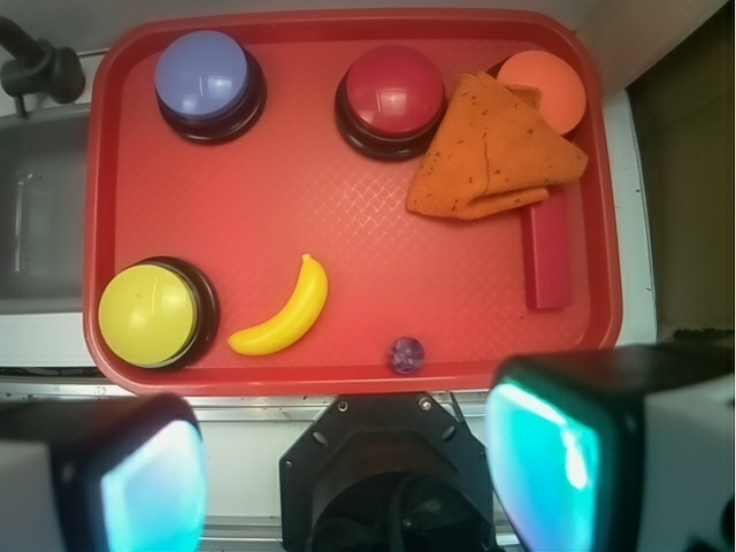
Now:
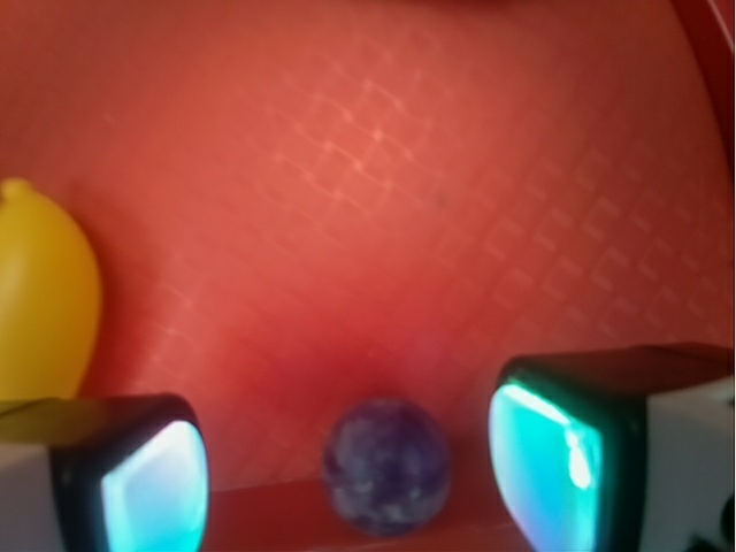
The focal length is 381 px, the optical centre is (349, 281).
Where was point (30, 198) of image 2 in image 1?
[314, 262]
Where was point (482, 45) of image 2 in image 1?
[451, 239]
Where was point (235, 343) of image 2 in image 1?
[362, 316]
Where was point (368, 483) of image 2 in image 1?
[403, 353]
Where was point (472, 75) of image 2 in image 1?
[446, 248]
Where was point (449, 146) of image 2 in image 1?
[436, 268]
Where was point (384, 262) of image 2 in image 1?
[412, 299]
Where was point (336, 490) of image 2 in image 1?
[394, 355]
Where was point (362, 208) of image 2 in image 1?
[408, 282]
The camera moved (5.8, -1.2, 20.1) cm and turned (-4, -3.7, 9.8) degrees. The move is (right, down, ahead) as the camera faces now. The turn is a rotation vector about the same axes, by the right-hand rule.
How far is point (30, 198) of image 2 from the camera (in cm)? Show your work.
Match in image 1: (314, 262)
Lens distortion: too large to triangulate
Estimated depth: about 7.8 cm
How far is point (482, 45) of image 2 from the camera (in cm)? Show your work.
Match in image 1: (451, 239)
Lens distortion: too large to triangulate
Estimated depth: about 8.6 cm
